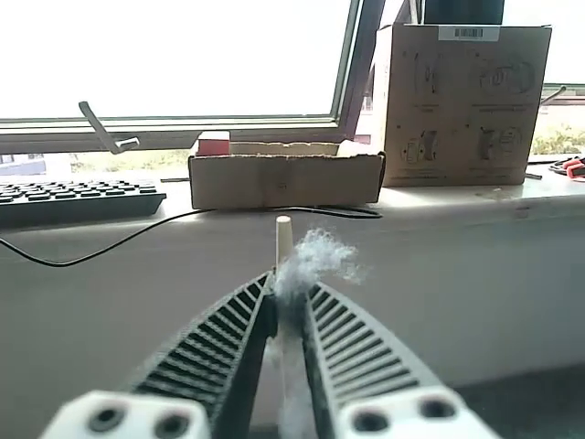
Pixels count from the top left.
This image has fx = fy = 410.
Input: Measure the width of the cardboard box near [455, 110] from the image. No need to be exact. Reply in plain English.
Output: The cardboard box near [455, 110] is approximately 18cm in width.
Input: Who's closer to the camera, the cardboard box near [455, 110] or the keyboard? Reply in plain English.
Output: Depth-wise, of the cardboard box near [455, 110] and the keyboard, the nearer is the keyboard.
